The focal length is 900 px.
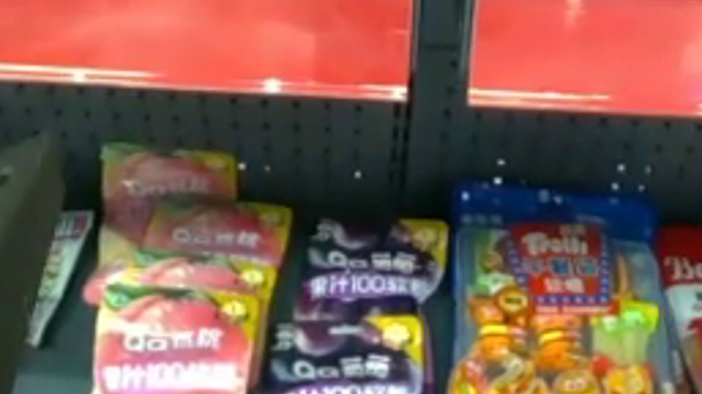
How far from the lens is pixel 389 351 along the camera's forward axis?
0.641 meters

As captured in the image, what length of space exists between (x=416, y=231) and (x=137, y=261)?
0.720 ft

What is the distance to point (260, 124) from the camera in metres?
0.706

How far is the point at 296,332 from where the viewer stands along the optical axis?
65.6 centimetres

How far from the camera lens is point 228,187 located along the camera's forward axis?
2.446ft

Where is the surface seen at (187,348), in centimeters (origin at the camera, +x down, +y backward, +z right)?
(10.7, -61.3, -11.4)

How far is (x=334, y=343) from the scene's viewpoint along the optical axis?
0.646 m

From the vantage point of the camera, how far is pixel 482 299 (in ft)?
2.121

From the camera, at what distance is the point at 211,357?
61.1cm

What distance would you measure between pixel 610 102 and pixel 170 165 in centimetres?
52.1

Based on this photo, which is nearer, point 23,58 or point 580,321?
point 23,58

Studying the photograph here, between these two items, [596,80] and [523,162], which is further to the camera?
[523,162]

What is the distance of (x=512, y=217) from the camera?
27.57 inches

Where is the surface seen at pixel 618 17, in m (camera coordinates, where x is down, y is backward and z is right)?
(-0.052, -0.261, 0.079)

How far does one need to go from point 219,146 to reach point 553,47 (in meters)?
0.489

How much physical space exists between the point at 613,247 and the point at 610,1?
459mm

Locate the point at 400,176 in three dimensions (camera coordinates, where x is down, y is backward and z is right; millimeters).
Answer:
(-16, -737, 41)

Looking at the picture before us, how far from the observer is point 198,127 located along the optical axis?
28.03 inches

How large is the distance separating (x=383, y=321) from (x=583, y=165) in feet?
0.696

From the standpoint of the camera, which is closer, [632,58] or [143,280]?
[632,58]

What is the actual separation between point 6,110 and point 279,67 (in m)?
0.506
